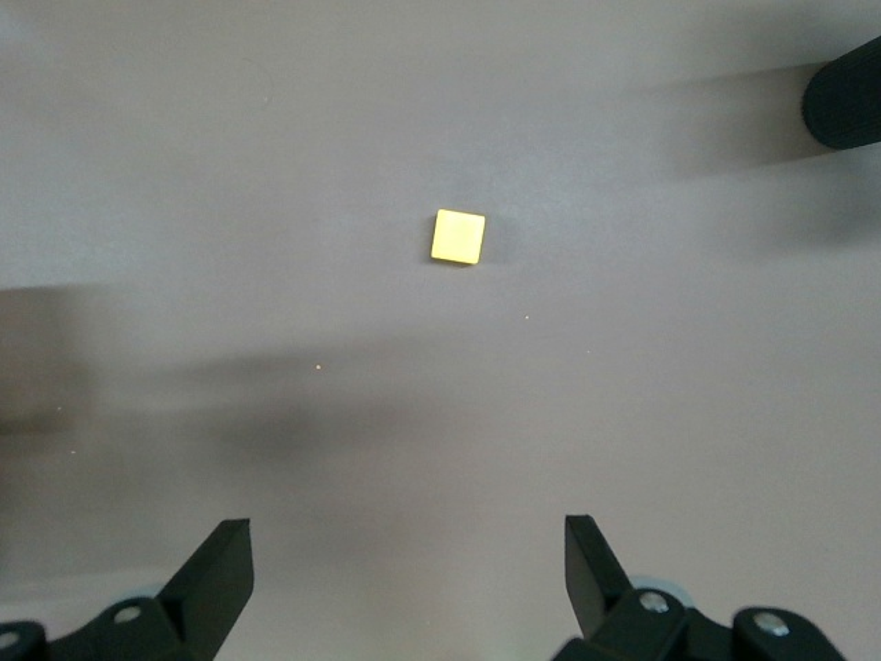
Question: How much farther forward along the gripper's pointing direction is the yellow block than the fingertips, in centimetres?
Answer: ~39.3 centimetres

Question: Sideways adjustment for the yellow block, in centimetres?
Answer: Right: 2.8 centimetres

